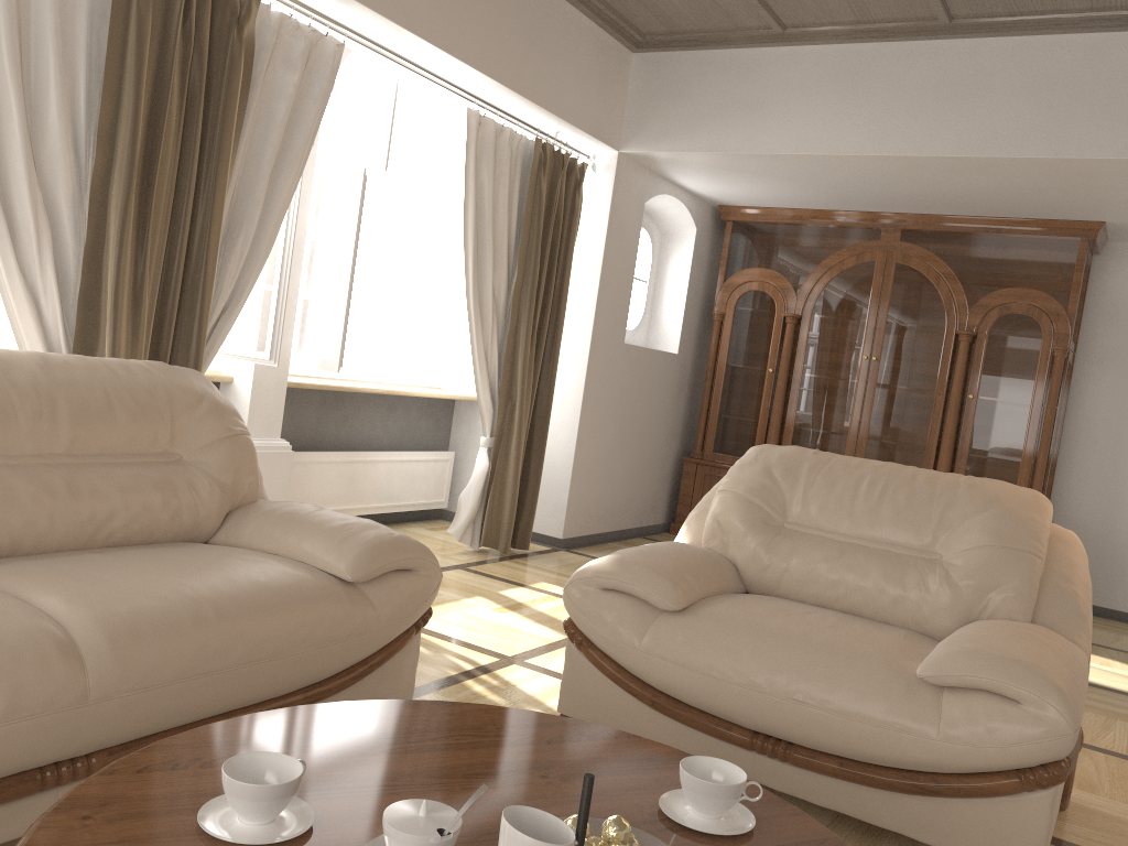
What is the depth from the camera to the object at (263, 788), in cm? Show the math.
Edge pixels: (221, 767), (305, 767)
True size across the line of sight ≈ 11.1 cm
Size in pixels = 305 - 221 = 84 px
Focal length ≈ 980 px
Depth = focal length · true size / size in pixels = 980 · 11.1 / 84 = 129.5 cm
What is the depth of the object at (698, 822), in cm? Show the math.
Edge pixels: (658, 802), (755, 825)
True size across the line of sight ≈ 15.4 cm
Size in pixels = √((755 - 658)² + (825 - 802)²) = 100 px
Depth = focal length · true size / size in pixels = 980 · 15.4 / 100 = 150.9 cm
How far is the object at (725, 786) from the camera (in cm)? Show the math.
Edge pixels: (681, 786), (761, 787)
True size across the line of sight ≈ 12.3 cm
Size in pixels = √((761 - 681)² + (787 - 786)²) = 80 px
Depth = focal length · true size / size in pixels = 980 · 12.3 / 80 = 150.7 cm
